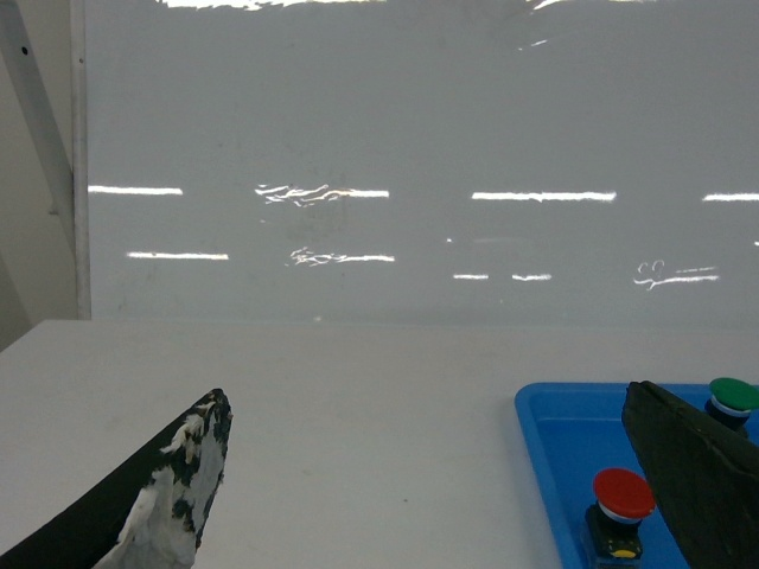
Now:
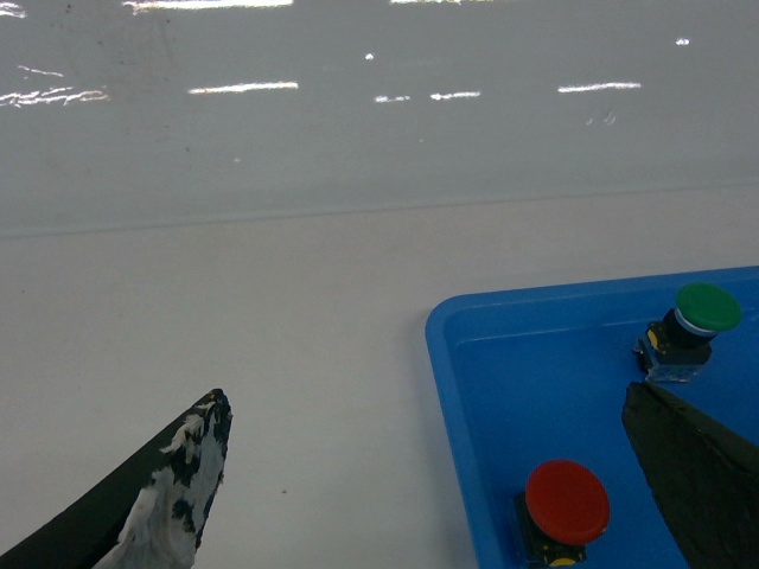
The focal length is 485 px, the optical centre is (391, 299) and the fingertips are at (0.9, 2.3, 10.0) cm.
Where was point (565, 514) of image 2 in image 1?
[622, 499]
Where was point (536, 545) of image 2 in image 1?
[603, 541]
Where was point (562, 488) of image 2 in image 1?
[620, 485]
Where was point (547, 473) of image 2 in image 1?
[607, 475]
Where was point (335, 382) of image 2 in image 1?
[444, 435]
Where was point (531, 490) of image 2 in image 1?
[597, 484]
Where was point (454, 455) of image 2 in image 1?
[539, 480]
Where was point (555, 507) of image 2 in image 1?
[615, 495]
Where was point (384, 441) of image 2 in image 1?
[482, 478]
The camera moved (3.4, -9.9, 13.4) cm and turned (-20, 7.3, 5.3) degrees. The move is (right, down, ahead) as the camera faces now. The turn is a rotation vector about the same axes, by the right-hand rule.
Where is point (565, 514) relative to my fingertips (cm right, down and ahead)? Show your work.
Match in image 1: (622, 499)
Lens distortion: small
With the camera's turn undone = (622, 499) rotated by (20, -7.3, -5.3) degrees = (545, 298)
Disparity in y = 298 - 514 = -216 px
Pixels from centre = 298 - 299 = -1 px
Depth = (focal length * move down - pixels from centre * move ahead) / disparity = (485 * (-9.9) - (-1) * 13.4) / (-216) = (-4801.5 - (-13.4)) / (-216) = -4788.1 / (-216) = 22.2 cm
Right of the camera = (x - centre x) * depth / focal length = (565 - 391) * 22.2 / 485 = 8.0 cm
Down from the camera = (y - centre y) * depth / focal length = (514 - 299) * 22.2 / 485 = 9.8 cm
From the fingertips = (right, down, depth) - fingertips = (8.0, 9.8, 22.2) - (0.9, 2.3, 10.0) = (7.1, 7.5, 12.2) cm
Would the fingertips close on that exact spot? no
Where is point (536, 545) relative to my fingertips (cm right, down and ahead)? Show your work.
Match in image 1: (603, 541)
Lens distortion: small
With the camera's turn undone = (603, 541) rotated by (20, -7.3, -5.3) degrees = (528, 334)
Disparity in y = 334 - 545 = -211 px
Pixels from centre = 334 - 299 = 35 px
Depth = (focal length * move down - pixels from centre * move ahead) / disparity = (485 * (-9.9) - 35 * 13.4) / (-211) = (-4801.5 - 469) / (-211) = -5270.5 / (-211) = 25.0 cm
Right of the camera = (x - centre x) * depth / focal length = (536 - 391) * 25.0 / 485 = 7.5 cm
Down from the camera = (y - centre y) * depth / focal length = (545 - 299) * 25.0 / 485 = 12.7 cm
From the fingertips = (right, down, depth) - fingertips = (7.5, 12.7, 25.0) - (0.9, 2.3, 10.0) = (6.6, 10.4, 15.0) cm
Would the fingertips close on that exact spot? no
